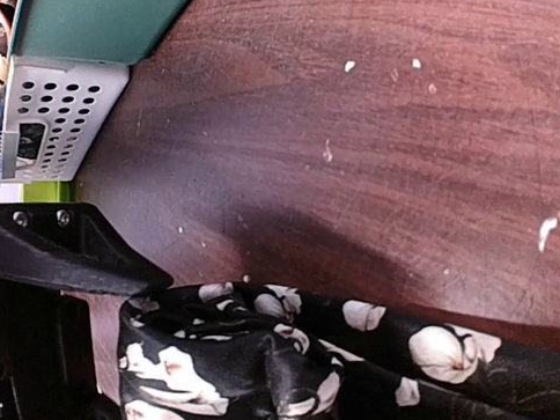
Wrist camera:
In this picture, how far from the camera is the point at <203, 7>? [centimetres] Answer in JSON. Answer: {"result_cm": 17.1}
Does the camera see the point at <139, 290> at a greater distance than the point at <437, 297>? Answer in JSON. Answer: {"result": true}
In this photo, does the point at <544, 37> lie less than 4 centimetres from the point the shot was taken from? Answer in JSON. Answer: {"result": false}
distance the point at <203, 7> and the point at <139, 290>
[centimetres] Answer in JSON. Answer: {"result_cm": 13.7}
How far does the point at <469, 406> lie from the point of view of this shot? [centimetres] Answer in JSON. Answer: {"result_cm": 6.7}
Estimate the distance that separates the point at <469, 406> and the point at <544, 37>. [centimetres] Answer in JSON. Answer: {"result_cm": 7.8}
